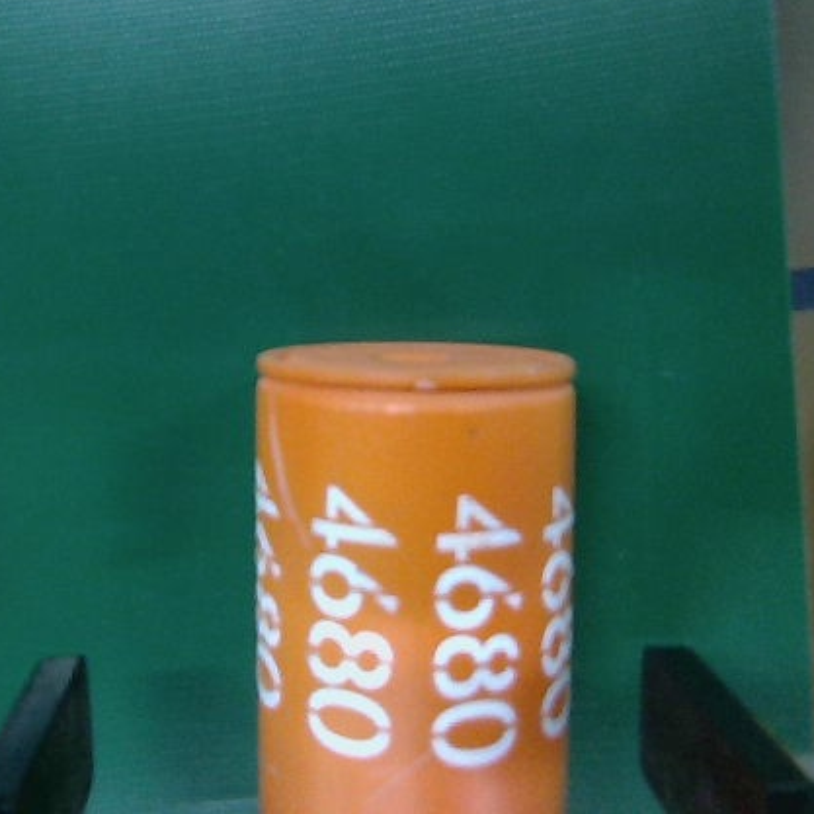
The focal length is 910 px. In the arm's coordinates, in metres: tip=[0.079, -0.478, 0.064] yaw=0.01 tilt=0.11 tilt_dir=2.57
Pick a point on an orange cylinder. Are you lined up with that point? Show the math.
Orange cylinder: pixel (416, 467)
Going straight down, the gripper lands at: (359, 672)
Error right in the picture ≈ 0.009 m
Error up in the picture ≈ 0.043 m
Picture right, in the arm's axes = (cos(yaw), sin(yaw)) = (cos(0.01), sin(0.01)) = (1.000, 0.010)
Picture up, in the arm's axes = (-sin(yaw), cos(yaw)) = (-0.010, 1.000)
Move = error right × picture right + error up × picture up = 0.009 × (1.000, 0.010) + 0.043 × (-0.010, 1.000) = (0.009, 0.043) m
Target = tip + move = (0.079, -0.478) + (0.009, 0.043) = (0.088, -0.435) m
Distance to move = √(0.009² + 0.043²) = 0.044 m
Lined up (within 0.02 m)? 0.044 ≥ 0.02, so no
